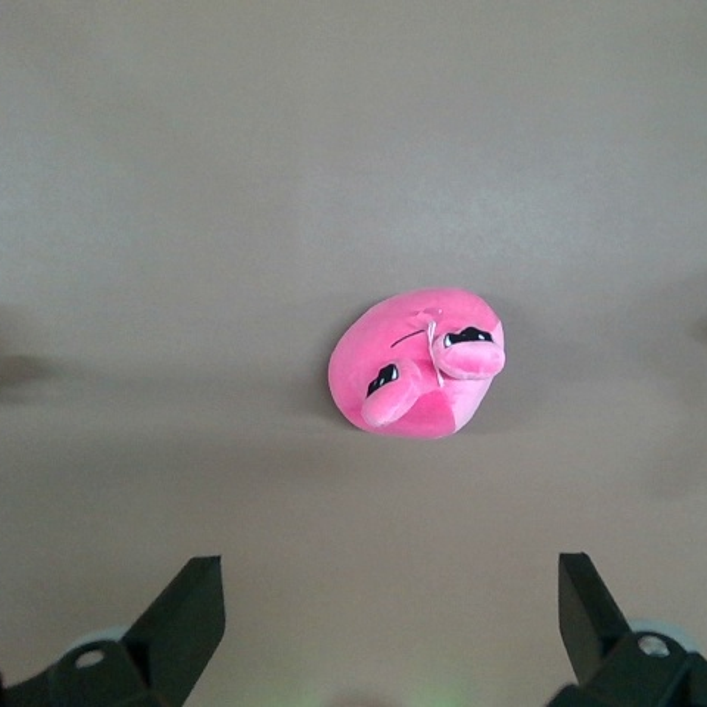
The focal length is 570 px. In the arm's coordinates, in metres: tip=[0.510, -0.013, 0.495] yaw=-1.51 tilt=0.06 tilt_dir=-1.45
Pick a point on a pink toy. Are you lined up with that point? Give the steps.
Pink toy: pixel (414, 367)
Where the gripper would land: (391, 384)
Offset right in the picture ≈ 0.020 m
Offset up in the picture ≈ 0.013 m
Picture right, in the arm's axes = (cos(yaw), sin(yaw)) = (cos(-1.51), sin(-1.51)) = (0.061, -0.998)
Picture up, in the arm's axes = (-sin(yaw), cos(yaw)) = (0.998, 0.061)
Move = offset right * picture right + offset up * picture up = 0.020 * (0.061, -0.998) + 0.013 * (0.998, 0.061) = (0.014, -0.019) m
Target = tip + move = (0.510, -0.013) + (0.014, -0.019) = (0.524, -0.032) m
Distance to move = sqrt(0.014^2 + (-0.019)^2) = 0.024 m
Lined up (within 0.02 m)? 0.024 >= 0.02, so no
